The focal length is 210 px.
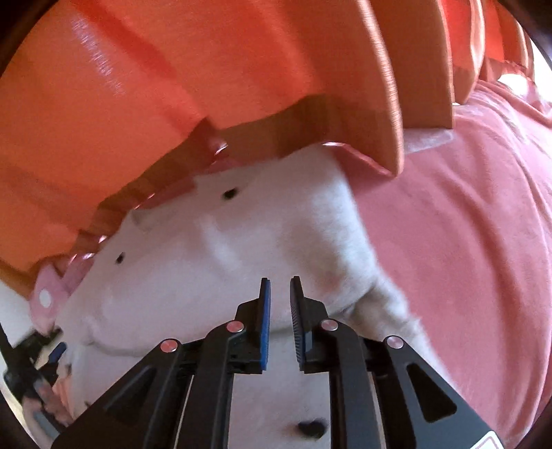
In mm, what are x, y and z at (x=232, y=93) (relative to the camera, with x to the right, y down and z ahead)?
(-47, -148, 195)

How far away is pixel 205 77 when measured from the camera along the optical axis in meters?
0.176

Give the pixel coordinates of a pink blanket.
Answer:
[466,242]

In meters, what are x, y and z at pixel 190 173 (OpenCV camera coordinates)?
(-0.141, -0.092, 0.325)

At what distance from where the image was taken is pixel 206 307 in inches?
6.98

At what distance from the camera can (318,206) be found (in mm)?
194

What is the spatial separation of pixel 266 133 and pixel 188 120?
120 millimetres

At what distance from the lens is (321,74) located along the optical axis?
17.2 cm

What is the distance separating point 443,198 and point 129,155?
0.395 metres

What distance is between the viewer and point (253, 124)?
0.231 metres

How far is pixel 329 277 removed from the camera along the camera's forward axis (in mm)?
144

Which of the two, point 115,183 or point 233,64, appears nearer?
point 233,64

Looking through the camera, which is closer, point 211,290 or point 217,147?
point 211,290

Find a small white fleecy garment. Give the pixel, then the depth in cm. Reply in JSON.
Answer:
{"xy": [214, 263], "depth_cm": 20.7}

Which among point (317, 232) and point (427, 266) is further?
point (317, 232)

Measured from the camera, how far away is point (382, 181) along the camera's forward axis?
18.9cm

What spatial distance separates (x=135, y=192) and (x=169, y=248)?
14.7cm

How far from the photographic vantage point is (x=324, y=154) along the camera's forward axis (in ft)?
0.755

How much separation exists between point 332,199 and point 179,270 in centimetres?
18.1

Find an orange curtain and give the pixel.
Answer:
(173, 86)
